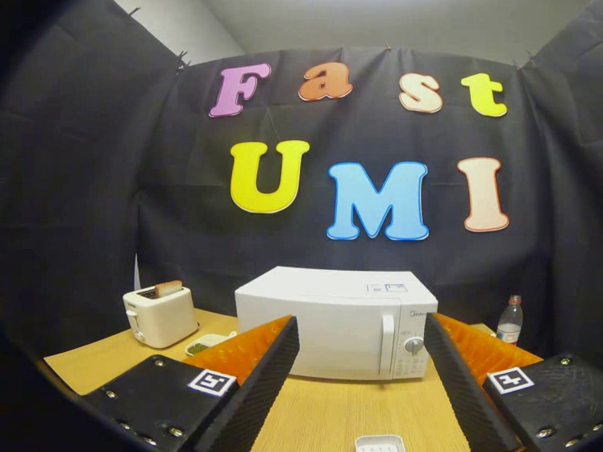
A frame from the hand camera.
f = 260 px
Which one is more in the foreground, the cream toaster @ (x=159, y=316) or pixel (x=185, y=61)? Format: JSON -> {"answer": "cream toaster @ (x=159, y=316)"}
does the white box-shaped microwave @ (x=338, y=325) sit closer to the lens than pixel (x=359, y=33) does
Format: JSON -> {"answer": true}
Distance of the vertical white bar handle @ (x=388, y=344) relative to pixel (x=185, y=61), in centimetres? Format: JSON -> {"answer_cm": 170.1}
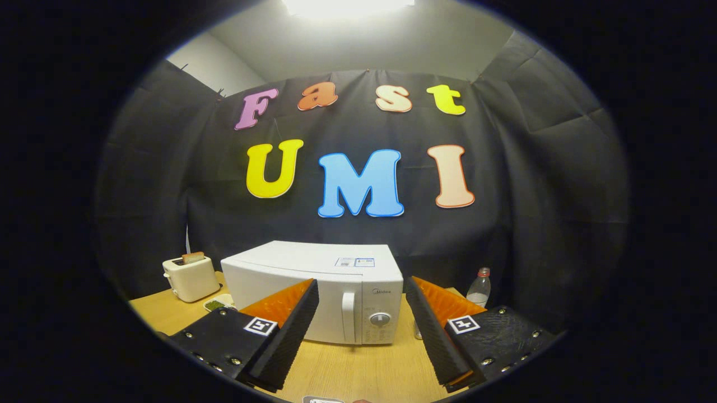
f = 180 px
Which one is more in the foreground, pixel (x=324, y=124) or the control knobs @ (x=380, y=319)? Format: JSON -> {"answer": "control knobs @ (x=380, y=319)"}
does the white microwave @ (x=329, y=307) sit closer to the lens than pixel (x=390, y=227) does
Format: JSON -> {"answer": true}
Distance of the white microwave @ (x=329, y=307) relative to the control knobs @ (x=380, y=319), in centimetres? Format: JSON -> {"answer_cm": 9.9}
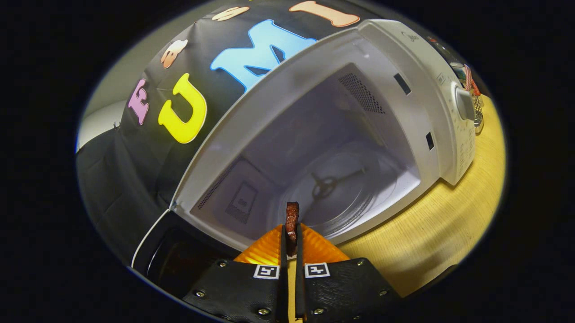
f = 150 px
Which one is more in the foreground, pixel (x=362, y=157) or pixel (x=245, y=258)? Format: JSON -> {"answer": "pixel (x=245, y=258)"}
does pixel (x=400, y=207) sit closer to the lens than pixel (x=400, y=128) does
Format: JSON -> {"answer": false}
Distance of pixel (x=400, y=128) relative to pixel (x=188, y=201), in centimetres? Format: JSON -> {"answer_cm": 24.8}
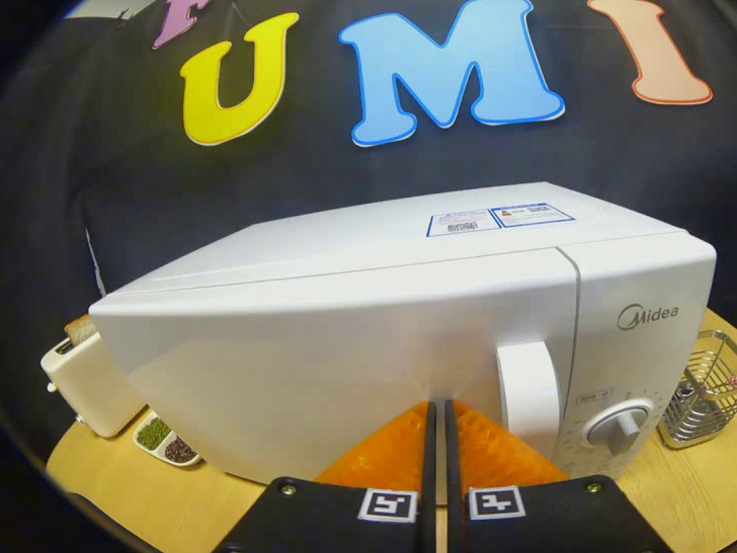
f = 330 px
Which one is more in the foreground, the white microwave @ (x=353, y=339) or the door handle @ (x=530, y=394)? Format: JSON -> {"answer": "door handle"}
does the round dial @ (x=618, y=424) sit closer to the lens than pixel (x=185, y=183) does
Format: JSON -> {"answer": true}
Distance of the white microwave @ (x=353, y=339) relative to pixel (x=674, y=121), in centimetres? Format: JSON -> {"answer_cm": 58.3}
